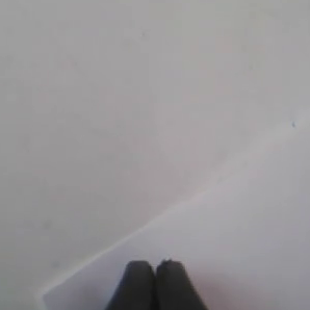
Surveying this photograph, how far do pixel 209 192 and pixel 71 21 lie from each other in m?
0.056

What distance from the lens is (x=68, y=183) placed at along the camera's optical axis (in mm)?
106

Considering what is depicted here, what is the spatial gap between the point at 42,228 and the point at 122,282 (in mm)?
20

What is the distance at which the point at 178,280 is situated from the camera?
0.342ft

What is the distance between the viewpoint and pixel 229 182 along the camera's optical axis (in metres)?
0.138

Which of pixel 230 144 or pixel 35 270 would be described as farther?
pixel 230 144

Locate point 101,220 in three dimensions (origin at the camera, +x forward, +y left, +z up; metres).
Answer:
(0.110, 0.012, -0.015)

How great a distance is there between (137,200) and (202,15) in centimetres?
5.2

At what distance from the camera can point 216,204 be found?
0.135 m

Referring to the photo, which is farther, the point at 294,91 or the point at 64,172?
the point at 294,91

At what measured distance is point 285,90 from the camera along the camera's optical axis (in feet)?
0.485

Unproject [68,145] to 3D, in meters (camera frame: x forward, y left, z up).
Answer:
(0.106, 0.019, 0.002)

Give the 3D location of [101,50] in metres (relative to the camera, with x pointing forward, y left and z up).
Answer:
(0.113, 0.012, 0.024)

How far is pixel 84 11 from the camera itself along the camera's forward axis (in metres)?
0.111

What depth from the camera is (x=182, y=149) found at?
127 mm

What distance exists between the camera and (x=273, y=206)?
149 mm

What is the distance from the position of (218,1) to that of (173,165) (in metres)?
0.047

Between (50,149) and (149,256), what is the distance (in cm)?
3.6

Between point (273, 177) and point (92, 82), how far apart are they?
0.216ft

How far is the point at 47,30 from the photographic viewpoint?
0.346ft
